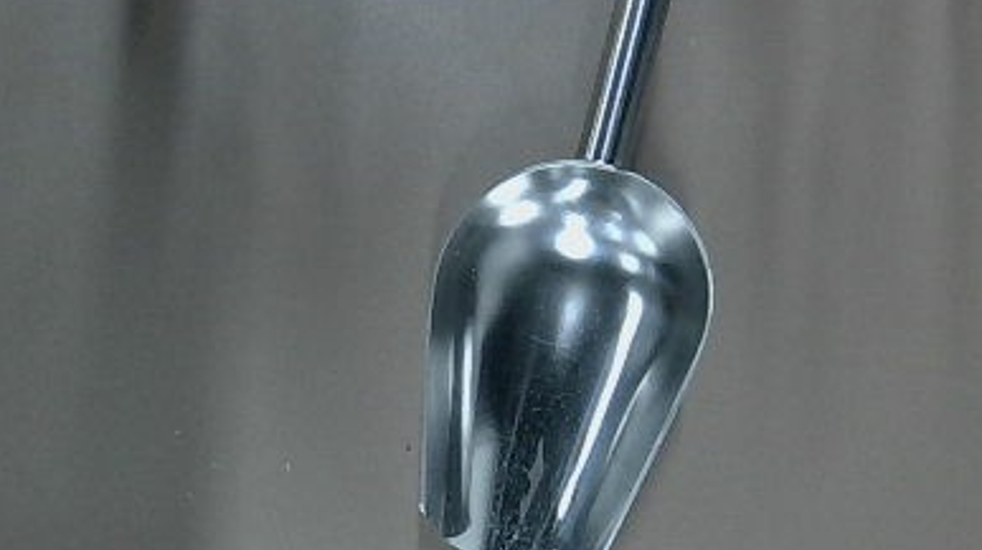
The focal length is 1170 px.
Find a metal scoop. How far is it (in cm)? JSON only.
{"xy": [577, 285], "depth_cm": 42.0}
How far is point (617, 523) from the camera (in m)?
0.43
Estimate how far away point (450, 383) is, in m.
0.43
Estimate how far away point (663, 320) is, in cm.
41.9
